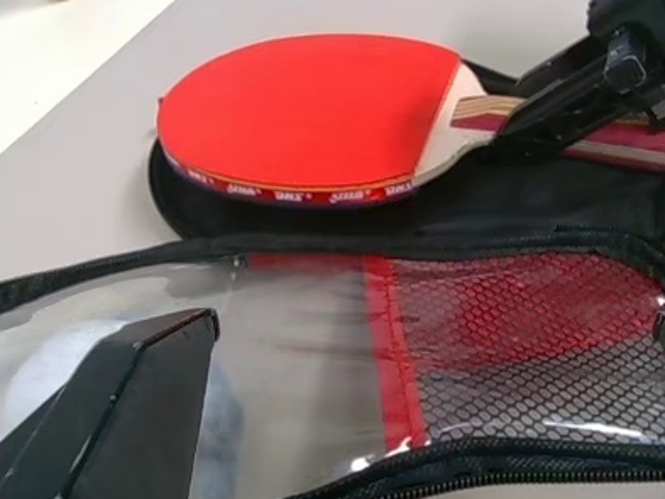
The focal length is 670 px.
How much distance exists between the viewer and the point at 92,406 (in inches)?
2.73

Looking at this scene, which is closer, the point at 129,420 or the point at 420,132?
the point at 129,420

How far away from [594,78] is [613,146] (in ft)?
0.15

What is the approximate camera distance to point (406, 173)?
292 millimetres

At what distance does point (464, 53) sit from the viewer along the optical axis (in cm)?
39.7

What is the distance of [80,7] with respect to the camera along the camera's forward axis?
0.58 meters

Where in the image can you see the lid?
(349, 347)

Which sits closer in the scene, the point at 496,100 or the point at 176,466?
the point at 176,466

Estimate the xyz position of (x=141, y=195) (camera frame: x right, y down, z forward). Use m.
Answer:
(-0.098, -0.028, 0.353)

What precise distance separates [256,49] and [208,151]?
0.10m

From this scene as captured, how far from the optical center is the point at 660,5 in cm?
24.0

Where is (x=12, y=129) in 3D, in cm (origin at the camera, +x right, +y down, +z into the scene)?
(-20.7, -7.8, 45.0)

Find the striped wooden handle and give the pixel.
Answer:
[620,142]

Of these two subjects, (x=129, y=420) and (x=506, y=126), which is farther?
(x=506, y=126)

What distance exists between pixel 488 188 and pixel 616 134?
0.201 ft

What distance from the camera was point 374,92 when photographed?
13.45 inches

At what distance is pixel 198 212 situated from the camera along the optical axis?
12.88 inches

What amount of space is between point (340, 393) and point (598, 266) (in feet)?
0.34

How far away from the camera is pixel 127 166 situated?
379mm
